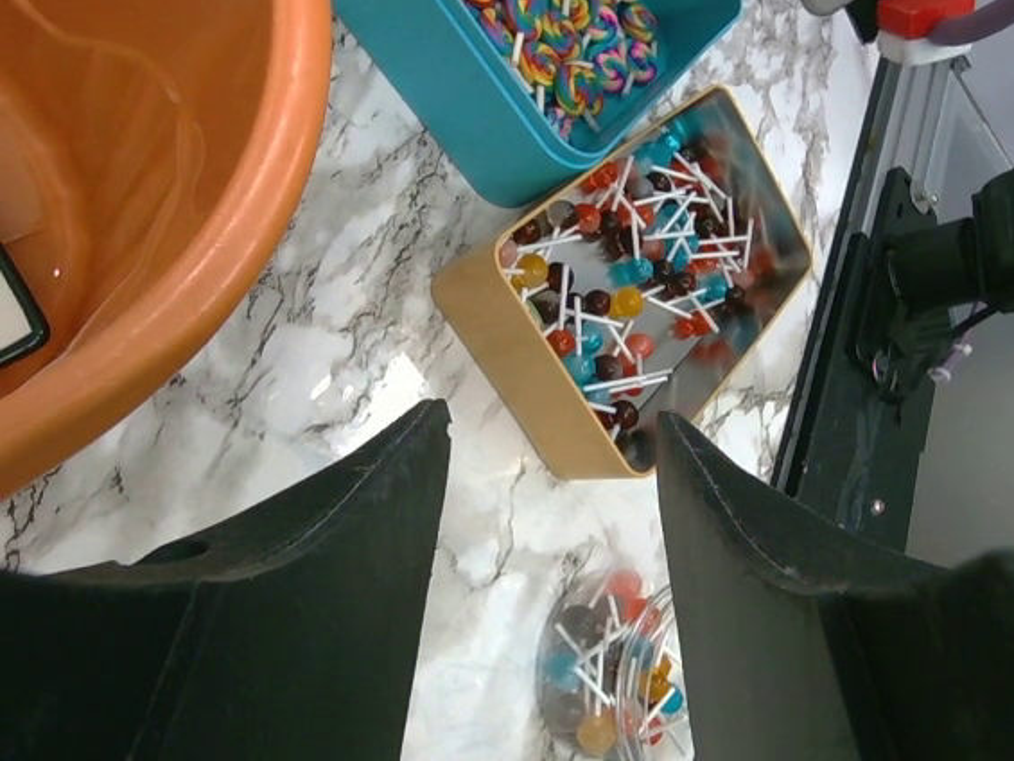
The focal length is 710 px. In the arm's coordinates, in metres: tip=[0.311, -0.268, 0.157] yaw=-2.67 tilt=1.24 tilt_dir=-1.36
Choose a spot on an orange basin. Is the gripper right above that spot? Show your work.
Orange basin: at (166, 24)
Where the gripper would land: (331, 473)
Offset right in the picture ~ -0.081 m
Offset up in the picture ~ 0.068 m
Picture right, in the arm's axes = (cos(yaw), sin(yaw)) = (cos(-2.67), sin(-2.67)) = (-0.891, -0.454)
Picture up, in the arm's axes = (-sin(yaw), cos(yaw)) = (0.454, -0.891)
Move = offset right * picture right + offset up * picture up = -0.081 * (-0.891, -0.454) + 0.068 * (0.454, -0.891) = (0.103, -0.024) m
Target = tip + move = (0.311, -0.268) + (0.103, -0.024) = (0.414, -0.292) m
Distance to move = sqrt(0.103**2 + (-0.024)**2) = 0.106 m
Lined up (within 0.02 m)? 0.106 >= 0.02, so no
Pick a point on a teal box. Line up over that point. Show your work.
Teal box: at (404, 15)
Where the gripper would land: (331, 473)
Offset right in the picture ~ -0.003 m
Offset up in the picture ~ 0.171 m
Picture right, in the arm's axes = (cos(yaw), sin(yaw)) = (cos(-2.67), sin(-2.67)) = (-0.891, -0.454)
Picture up, in the arm's axes = (-sin(yaw), cos(yaw)) = (0.454, -0.891)
Move = offset right * picture right + offset up * picture up = -0.003 * (-0.891, -0.454) + 0.171 * (0.454, -0.891) = (0.080, -0.151) m
Target = tip + move = (0.311, -0.268) + (0.080, -0.151) = (0.391, -0.419) m
Distance to move = sqrt(0.080**2 + (-0.151)**2) = 0.171 m
Lined up before moving (within 0.02 m)? 0.171 >= 0.02, so no
